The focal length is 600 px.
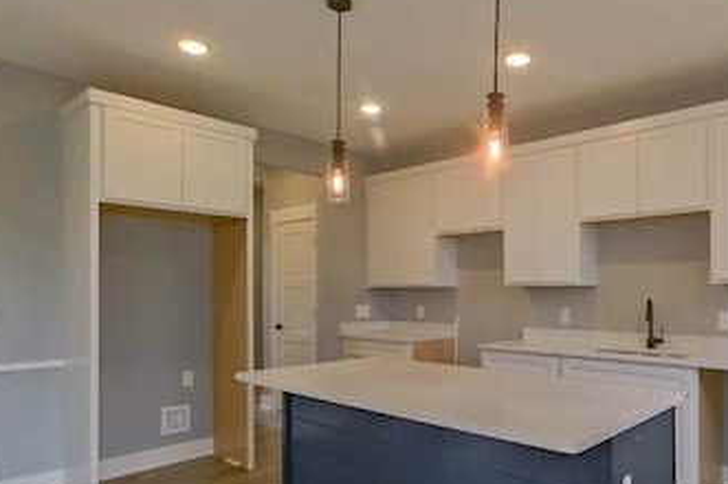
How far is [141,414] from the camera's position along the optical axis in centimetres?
451

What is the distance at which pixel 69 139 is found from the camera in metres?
4.14

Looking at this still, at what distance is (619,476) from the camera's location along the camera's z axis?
1.85m

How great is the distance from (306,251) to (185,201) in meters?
2.00

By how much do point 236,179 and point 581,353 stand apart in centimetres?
268

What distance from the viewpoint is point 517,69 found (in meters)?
3.75

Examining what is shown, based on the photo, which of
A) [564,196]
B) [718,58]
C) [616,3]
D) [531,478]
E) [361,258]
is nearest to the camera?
[531,478]

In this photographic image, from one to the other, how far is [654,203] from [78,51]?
365 cm

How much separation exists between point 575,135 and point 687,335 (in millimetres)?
1603

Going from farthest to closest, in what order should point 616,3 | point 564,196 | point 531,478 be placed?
point 564,196 → point 616,3 → point 531,478

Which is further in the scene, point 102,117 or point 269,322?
point 269,322

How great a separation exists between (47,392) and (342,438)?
224cm

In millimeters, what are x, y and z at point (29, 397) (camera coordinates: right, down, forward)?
(-2058, 991, 4031)

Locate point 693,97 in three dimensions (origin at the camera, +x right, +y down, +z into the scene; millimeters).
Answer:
(2258, -977, 3896)

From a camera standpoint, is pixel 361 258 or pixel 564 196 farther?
pixel 361 258

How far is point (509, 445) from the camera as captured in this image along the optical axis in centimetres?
212

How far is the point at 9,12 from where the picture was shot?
11.1 feet

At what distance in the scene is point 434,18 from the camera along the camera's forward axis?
314cm

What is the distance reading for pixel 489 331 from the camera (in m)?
5.10

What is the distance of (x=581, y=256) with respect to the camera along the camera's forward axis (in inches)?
165

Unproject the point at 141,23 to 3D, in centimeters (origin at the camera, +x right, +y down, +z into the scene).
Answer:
(-113, -113, 341)

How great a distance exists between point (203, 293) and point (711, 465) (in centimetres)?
381

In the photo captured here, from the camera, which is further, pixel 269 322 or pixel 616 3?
pixel 269 322
